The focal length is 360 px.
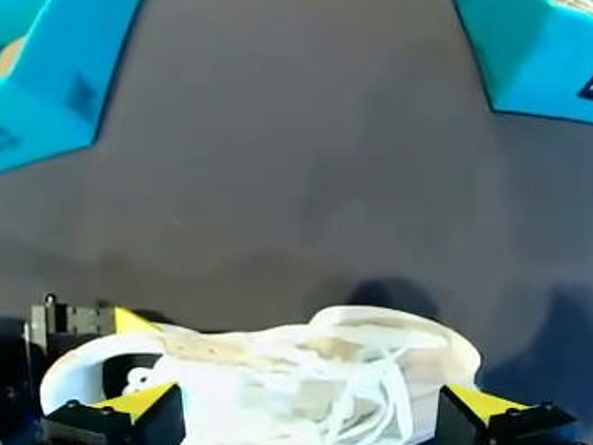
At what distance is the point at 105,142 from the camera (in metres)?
0.338

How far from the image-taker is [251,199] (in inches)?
11.64

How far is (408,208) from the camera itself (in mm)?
276

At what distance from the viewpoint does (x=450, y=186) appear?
276 mm

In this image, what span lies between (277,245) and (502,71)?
0.821ft

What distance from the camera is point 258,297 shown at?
27.4cm

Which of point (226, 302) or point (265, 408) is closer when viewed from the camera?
point (265, 408)

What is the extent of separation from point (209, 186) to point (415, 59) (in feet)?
0.762

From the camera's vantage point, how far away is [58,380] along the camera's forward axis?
16.6 cm

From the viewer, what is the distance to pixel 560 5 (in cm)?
15.5

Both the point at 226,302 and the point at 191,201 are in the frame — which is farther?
the point at 191,201

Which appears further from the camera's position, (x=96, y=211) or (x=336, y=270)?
(x=96, y=211)

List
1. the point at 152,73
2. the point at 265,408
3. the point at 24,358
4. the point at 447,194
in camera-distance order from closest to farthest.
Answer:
the point at 265,408
the point at 24,358
the point at 447,194
the point at 152,73

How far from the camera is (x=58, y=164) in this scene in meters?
0.343

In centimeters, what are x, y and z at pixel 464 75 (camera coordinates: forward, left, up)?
(30.3, -16.3, 15.0)

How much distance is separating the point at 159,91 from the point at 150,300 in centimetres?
21.7

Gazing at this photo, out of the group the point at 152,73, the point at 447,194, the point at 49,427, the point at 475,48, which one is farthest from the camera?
the point at 152,73

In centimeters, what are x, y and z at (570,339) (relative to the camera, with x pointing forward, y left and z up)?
(22.7, -23.7, -9.5)

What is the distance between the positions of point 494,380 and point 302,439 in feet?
0.558

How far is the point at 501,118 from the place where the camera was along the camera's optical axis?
28.7 cm

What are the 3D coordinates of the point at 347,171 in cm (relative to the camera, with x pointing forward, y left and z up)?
(29.1, -4.2, 4.3)

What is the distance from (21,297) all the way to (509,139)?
53.4 cm

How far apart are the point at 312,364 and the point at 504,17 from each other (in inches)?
11.93
